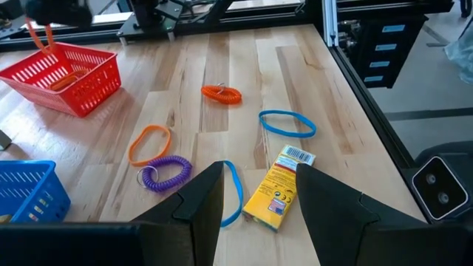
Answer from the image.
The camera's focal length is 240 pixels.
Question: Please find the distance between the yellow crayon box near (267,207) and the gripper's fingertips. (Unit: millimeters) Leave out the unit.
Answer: 124

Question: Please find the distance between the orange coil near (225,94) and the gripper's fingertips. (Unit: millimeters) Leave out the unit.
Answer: 260

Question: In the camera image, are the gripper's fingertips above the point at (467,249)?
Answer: yes

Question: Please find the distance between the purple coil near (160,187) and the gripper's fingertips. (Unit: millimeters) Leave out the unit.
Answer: 175

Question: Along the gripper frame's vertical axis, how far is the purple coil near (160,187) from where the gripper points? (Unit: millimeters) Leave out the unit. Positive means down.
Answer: 83

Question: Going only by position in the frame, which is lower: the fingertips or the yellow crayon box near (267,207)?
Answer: the yellow crayon box near (267,207)

